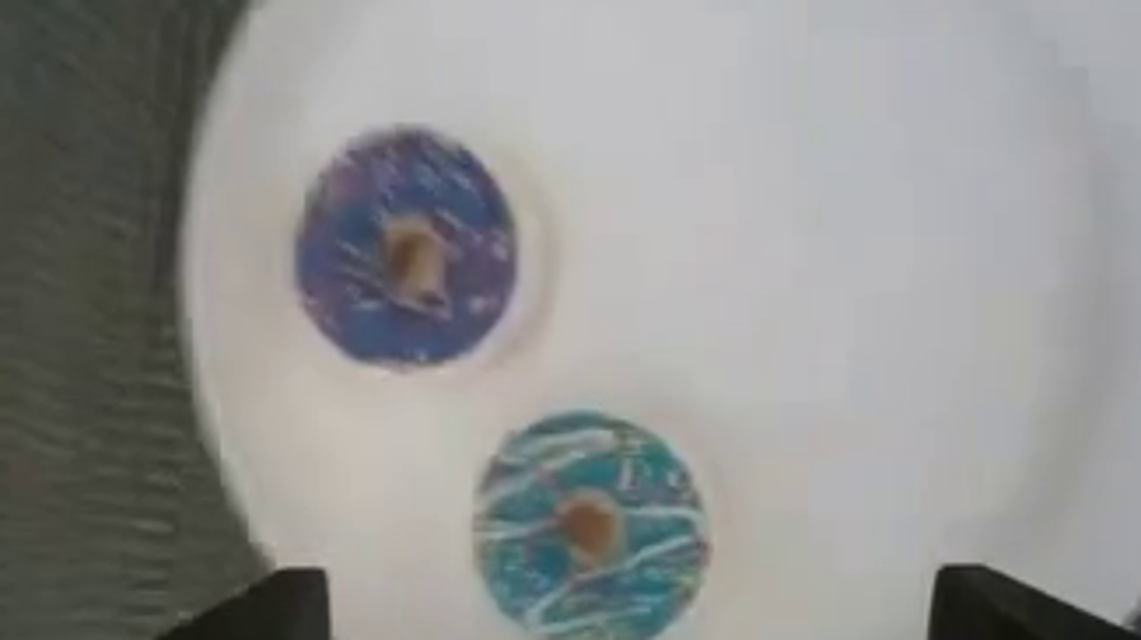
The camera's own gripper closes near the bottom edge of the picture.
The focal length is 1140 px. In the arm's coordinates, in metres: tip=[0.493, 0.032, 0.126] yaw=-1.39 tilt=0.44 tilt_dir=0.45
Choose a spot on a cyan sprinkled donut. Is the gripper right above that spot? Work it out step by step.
Cyan sprinkled donut: at (586, 505)
Going straight down, the gripper lands at: (664, 573)
Error right in the image ~ -0.015 m
Error up in the image ~ 0.013 m
Image right, in the arm's axes = (cos(yaw), sin(yaw)) = (cos(-1.39), sin(-1.39)) = (0.180, -0.984)
Image up, in the arm's axes = (-sin(yaw), cos(yaw)) = (0.984, 0.180)
Move = error right * image right + error up * image up = -0.015 * (0.180, -0.984) + 0.013 * (0.984, 0.180) = (0.010, 0.017) m
Target = tip + move = (0.493, 0.032) + (0.010, 0.017) = (0.503, 0.049) m
Distance to move = sqrt(0.010**2 + 0.017**2) = 0.01972 m
Lined up (within 0.02 m)? 0.01972 < 0.02, so yes
